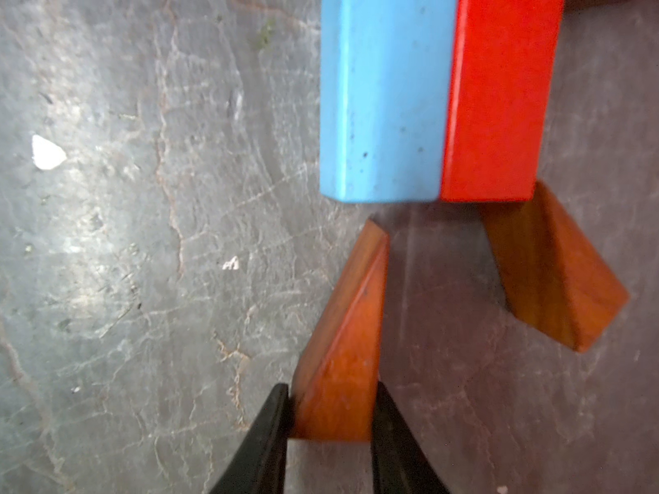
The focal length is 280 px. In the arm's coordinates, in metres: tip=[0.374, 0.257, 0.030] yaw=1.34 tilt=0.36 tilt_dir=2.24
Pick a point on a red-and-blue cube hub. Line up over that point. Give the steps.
Red-and-blue cube hub: pixel (438, 98)
Going straight down, the gripper lands at: (325, 399)
Offset right in the image ≈ 0.025 m
Offset up in the image ≈ 0.087 m
Image right, in the arm's axes = (cos(yaw), sin(yaw)) = (cos(1.34), sin(1.34)) = (0.229, 0.973)
Image up, in the arm's axes = (-sin(yaw), cos(yaw)) = (-0.973, 0.229)
Move = offset right × image right + offset up × image up = 0.025 × (0.229, 0.973) + 0.087 × (-0.973, 0.229) = (-0.079, 0.044) m
Goal = tip + move = (0.374, 0.257) + (-0.079, 0.044) = (0.295, 0.301) m
Length of the move = √((-0.079)² + 0.044²) = 0.090 m
Already lined up (within 0.02 m)? 0.090 ≥ 0.02, so no
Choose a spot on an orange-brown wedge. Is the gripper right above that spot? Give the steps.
Orange-brown wedge: pixel (554, 273)
Going straight down, the gripper lands at: (325, 399)
Offset right in the image ≈ 0.076 m
Offset up in the image ≈ 0.040 m
Image right, in the arm's axes = (cos(yaw), sin(yaw)) = (cos(1.34), sin(1.34)) = (0.229, 0.973)
Image up, in the arm's axes = (-sin(yaw), cos(yaw)) = (-0.973, 0.229)
Move = offset right × image right + offset up × image up = 0.076 × (0.229, 0.973) + 0.040 × (-0.973, 0.229) = (-0.022, 0.083) m
Goal = tip + move = (0.374, 0.257) + (-0.022, 0.083) = (0.352, 0.340) m
Length of the move = √((-0.022)² + 0.083²) = 0.086 m
Lined up (within 0.02 m)? 0.086 ≥ 0.02, so no
